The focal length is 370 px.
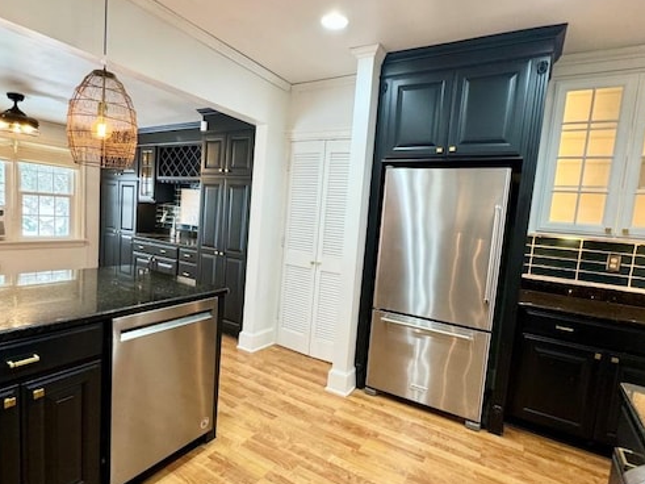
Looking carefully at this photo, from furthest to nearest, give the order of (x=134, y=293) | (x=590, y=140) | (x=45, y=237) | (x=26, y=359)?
(x=45, y=237) → (x=590, y=140) → (x=134, y=293) → (x=26, y=359)

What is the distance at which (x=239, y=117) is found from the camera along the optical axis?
315 cm

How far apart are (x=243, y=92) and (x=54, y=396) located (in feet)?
8.17

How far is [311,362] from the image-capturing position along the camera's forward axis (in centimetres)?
344

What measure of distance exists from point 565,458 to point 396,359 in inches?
44.2

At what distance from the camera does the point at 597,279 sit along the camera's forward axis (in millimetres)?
2839

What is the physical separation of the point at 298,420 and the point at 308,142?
2.36 meters

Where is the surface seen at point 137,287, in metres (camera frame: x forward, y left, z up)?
(1.94, 1.00, -0.24)

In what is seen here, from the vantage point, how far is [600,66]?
2.58m

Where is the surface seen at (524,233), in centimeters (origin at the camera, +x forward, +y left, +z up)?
(241, -126, 5)

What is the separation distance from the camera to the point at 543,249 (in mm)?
3011

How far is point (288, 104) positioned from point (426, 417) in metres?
2.92

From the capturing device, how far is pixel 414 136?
8.83 feet

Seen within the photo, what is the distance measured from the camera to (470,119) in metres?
2.51

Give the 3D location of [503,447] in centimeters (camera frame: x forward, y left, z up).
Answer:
(237, -112, -128)

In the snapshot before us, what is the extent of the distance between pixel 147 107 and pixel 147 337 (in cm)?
326

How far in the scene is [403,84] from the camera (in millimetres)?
2726

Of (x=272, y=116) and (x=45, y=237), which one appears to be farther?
(x=45, y=237)

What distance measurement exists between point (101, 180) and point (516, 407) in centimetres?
594

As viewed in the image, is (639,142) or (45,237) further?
(45,237)

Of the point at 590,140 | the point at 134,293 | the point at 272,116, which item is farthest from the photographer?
the point at 272,116

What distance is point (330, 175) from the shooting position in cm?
340

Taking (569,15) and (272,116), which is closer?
(569,15)
